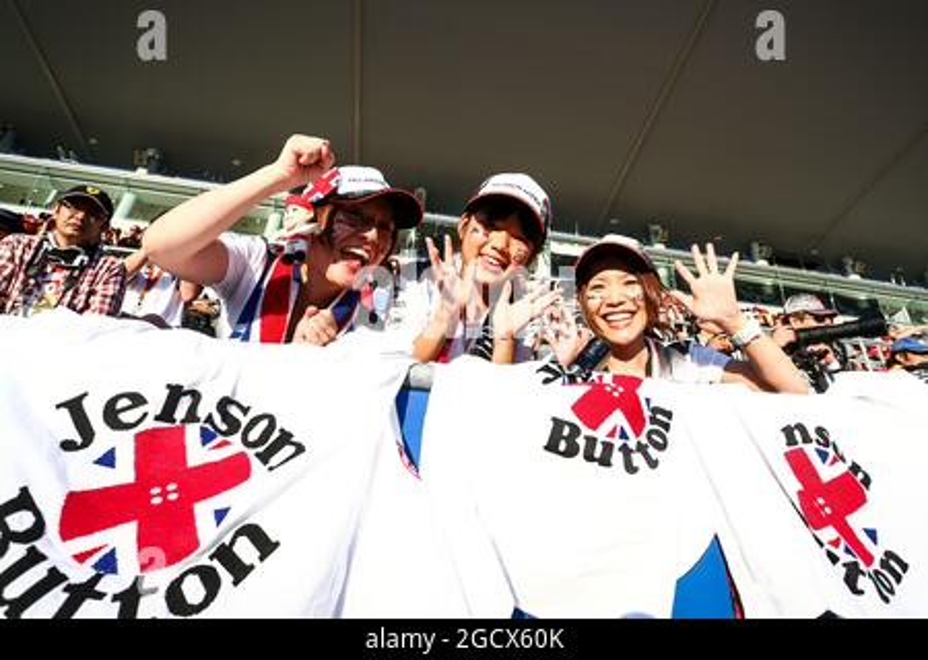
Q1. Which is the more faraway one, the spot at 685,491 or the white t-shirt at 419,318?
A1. The white t-shirt at 419,318

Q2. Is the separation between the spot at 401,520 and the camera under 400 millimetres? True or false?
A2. False

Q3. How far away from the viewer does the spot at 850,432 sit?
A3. 91.1 centimetres

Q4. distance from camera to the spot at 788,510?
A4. 81.2 centimetres

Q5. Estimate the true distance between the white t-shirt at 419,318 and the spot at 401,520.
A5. 49.1 centimetres

